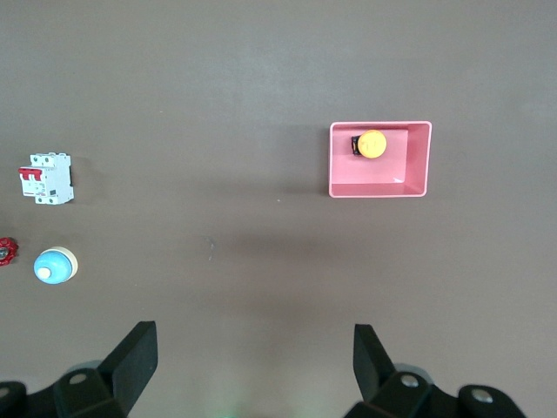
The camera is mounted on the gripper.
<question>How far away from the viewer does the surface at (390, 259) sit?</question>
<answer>approximately 0.597 meters</answer>
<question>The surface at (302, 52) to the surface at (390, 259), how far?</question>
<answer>approximately 0.376 meters</answer>
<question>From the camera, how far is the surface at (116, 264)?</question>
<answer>approximately 0.602 meters</answer>
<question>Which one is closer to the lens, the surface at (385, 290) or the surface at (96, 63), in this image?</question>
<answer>the surface at (96, 63)</answer>
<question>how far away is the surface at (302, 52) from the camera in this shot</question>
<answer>approximately 0.518 meters</answer>
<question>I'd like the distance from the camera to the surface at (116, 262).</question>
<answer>approximately 0.601 meters</answer>
